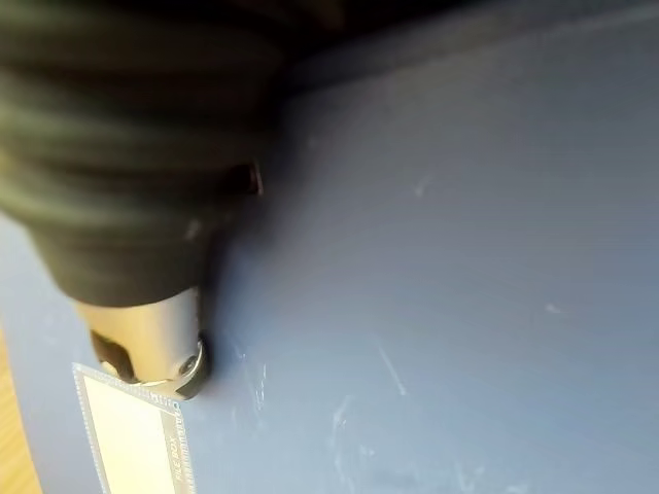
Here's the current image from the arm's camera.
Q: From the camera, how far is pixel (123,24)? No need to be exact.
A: About 4 in.
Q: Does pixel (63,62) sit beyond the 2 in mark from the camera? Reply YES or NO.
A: YES.
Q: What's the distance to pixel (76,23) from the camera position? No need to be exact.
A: About 4 in.
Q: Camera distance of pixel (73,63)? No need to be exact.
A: About 4 in.
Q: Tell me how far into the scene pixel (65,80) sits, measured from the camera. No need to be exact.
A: About 4 in.
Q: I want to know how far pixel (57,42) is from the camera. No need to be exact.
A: About 4 in.
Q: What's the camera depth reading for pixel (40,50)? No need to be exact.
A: About 4 in.
